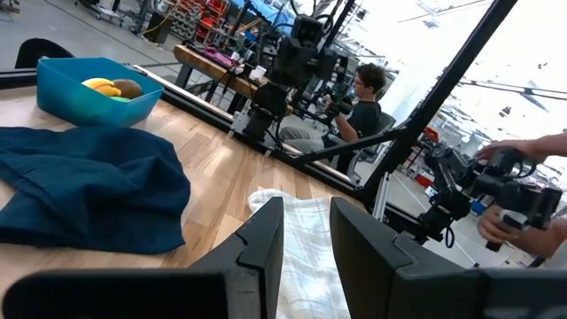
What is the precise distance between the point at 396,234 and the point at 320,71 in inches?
20.84

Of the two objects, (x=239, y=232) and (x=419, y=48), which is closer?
(x=239, y=232)

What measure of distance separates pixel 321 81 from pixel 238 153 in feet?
0.811

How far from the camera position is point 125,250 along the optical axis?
11.23 inches

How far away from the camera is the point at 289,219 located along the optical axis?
1.524 feet

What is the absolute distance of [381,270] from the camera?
64mm

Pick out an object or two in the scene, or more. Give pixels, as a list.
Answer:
- seated person [363,98]

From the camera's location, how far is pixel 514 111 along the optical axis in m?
3.721

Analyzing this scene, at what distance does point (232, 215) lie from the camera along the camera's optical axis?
0.437 meters

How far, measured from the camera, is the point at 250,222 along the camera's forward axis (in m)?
0.082

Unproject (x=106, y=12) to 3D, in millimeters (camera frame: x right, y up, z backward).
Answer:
(-2807, 2348, -4465)

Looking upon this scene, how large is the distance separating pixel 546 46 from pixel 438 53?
1131mm

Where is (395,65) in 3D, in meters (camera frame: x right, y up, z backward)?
(1.631, 1.436, -4.228)

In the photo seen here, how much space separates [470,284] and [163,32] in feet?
16.759

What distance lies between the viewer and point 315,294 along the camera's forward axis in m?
0.325

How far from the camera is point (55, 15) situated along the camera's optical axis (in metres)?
3.553

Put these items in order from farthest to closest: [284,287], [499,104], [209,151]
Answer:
[499,104] → [209,151] → [284,287]

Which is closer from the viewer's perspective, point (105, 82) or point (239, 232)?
point (239, 232)
